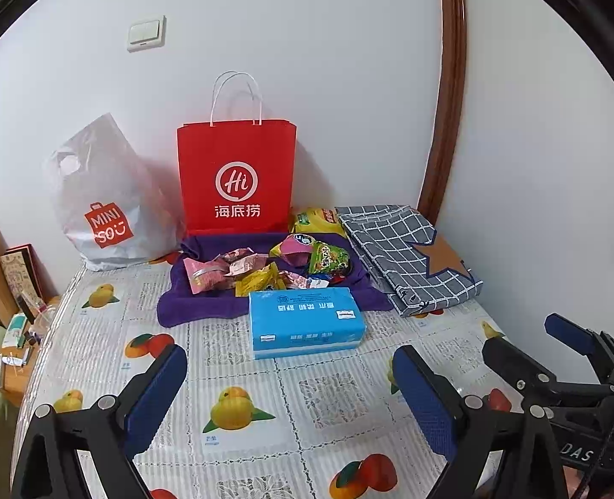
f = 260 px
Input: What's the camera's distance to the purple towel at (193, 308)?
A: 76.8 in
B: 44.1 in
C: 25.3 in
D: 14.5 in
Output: D: 14.5 in
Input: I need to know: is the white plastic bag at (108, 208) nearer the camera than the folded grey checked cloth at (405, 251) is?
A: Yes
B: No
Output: A: Yes
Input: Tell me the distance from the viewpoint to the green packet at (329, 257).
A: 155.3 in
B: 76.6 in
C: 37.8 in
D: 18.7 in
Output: D: 18.7 in
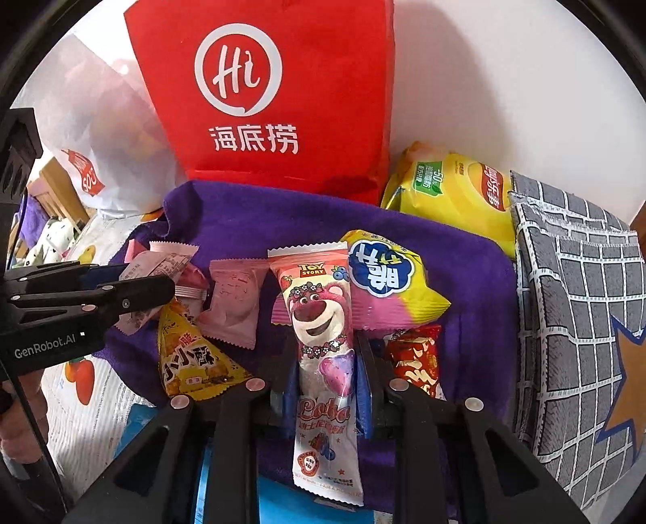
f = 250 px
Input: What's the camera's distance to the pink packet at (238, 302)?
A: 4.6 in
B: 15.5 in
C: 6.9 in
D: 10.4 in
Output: C: 6.9 in
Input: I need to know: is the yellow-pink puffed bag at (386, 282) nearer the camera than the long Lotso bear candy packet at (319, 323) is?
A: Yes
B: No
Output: B: No
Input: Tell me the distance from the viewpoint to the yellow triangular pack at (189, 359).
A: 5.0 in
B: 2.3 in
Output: A: 5.0 in
